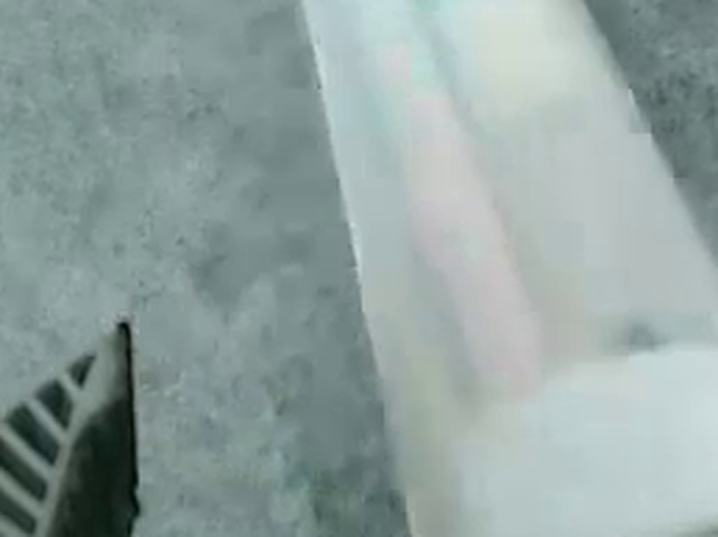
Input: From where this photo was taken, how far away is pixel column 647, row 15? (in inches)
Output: 11.2 inches
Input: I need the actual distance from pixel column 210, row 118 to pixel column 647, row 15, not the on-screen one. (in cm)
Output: 10.1 centimetres
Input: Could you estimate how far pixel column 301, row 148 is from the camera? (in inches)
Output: 10.7 inches
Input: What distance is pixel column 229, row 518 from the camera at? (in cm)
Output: 26.8 centimetres
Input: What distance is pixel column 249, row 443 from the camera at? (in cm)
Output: 26.9 centimetres
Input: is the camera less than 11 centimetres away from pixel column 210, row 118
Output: no
